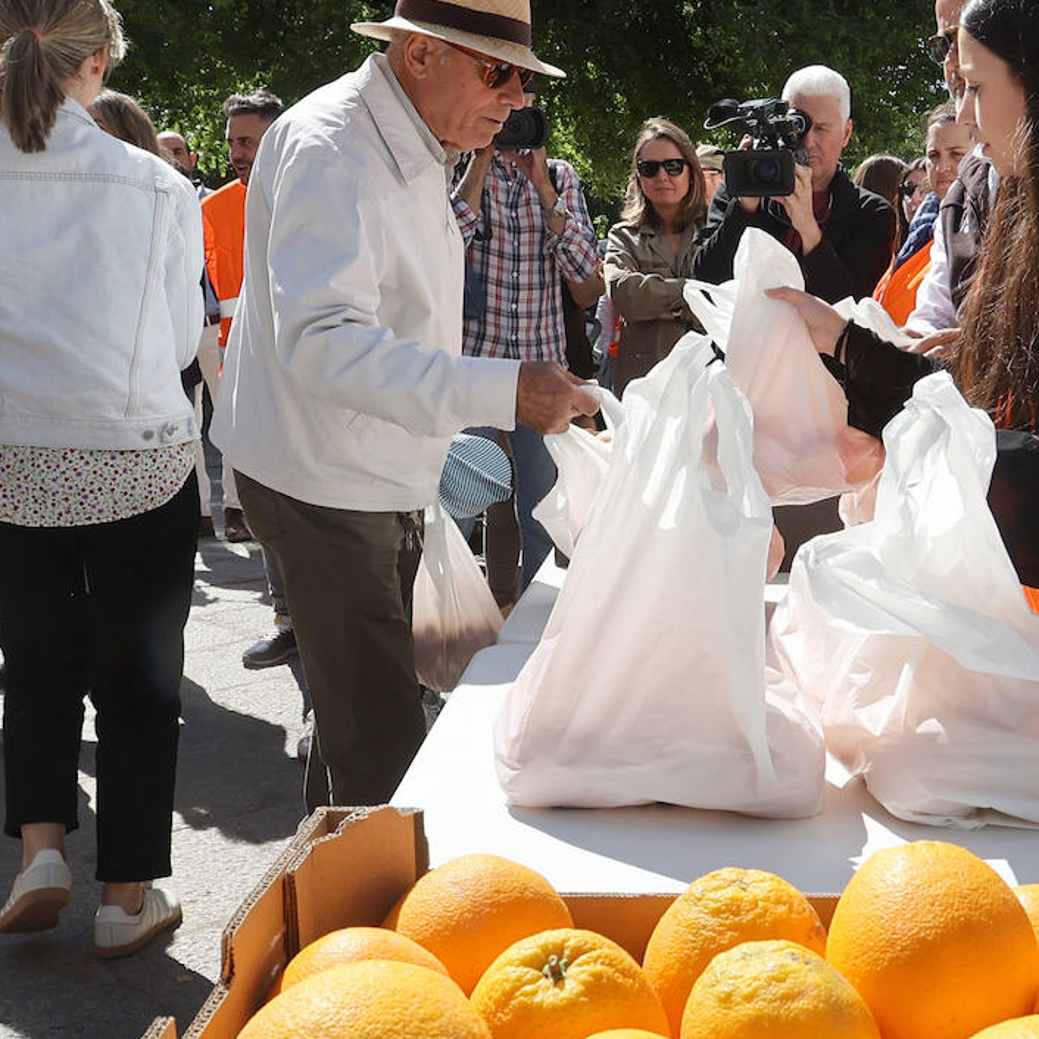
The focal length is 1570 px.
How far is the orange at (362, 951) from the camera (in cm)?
112.8
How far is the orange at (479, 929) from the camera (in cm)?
125.0
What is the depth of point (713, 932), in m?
1.216
